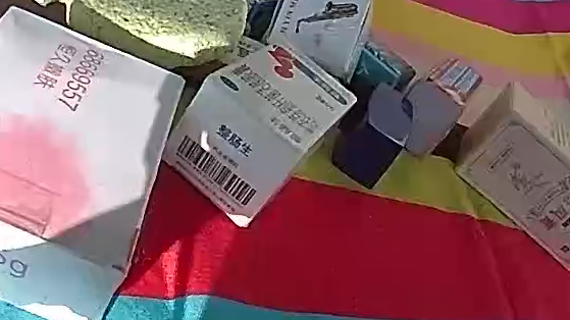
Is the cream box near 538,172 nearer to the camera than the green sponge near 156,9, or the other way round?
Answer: The green sponge.
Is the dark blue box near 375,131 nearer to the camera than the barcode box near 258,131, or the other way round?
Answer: The barcode box.
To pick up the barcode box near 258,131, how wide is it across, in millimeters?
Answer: 42 mm.
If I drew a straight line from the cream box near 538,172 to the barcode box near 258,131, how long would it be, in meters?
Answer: 0.19 m.
